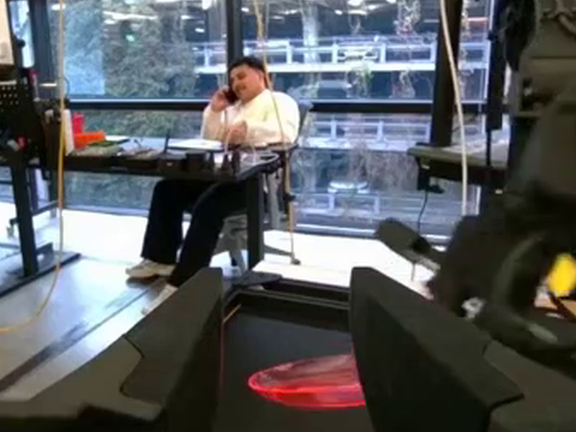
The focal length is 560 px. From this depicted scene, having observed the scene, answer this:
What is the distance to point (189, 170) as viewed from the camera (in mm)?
2228

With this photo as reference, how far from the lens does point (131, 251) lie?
3.390 m

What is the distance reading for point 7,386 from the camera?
6.677 feet

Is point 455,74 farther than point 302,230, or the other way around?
point 302,230

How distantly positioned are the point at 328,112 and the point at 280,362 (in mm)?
2962

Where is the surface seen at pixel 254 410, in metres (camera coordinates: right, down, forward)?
(-0.036, 0.200, 0.578)

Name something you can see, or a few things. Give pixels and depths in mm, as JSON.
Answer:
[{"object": "table", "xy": [228, 153], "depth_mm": 2291}]

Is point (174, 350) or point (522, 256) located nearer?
point (174, 350)

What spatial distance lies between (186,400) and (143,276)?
3.006 m

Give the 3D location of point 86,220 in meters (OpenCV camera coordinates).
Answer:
(-1.435, 0.032, 3.823)

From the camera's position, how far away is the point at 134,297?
9.146ft

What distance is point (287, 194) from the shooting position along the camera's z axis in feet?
9.473

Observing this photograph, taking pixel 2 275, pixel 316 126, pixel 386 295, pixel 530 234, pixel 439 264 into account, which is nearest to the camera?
pixel 386 295

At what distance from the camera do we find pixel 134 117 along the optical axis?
3.773 metres

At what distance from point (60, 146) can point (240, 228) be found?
925 mm

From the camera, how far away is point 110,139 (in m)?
2.620

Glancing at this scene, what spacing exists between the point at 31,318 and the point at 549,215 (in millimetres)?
2632

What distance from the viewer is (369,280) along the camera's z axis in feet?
0.328
